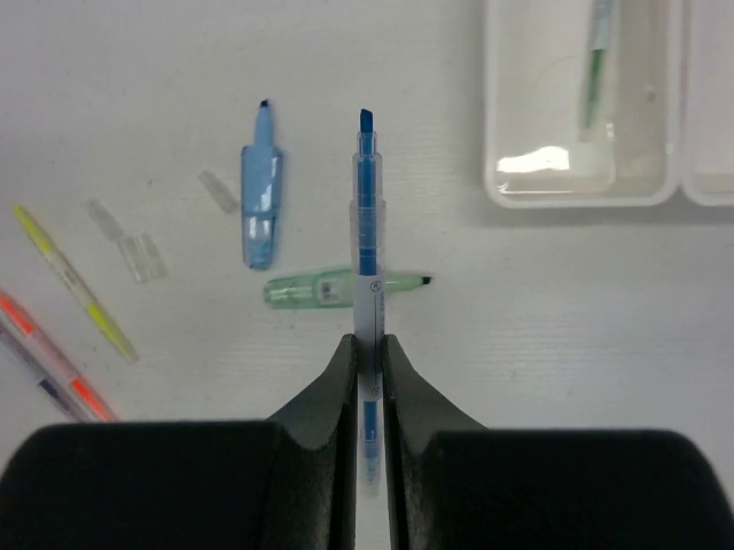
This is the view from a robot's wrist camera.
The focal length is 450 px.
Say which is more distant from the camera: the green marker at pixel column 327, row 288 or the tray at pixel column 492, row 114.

I'd go with the green marker.

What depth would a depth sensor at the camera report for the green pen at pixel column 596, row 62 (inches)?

Estimated at 10.9 in.

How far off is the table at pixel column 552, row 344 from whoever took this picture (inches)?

The camera is 11.9 in from the table at pixel column 552, row 344.

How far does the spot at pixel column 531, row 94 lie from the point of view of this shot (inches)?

Maybe 11.3 in.

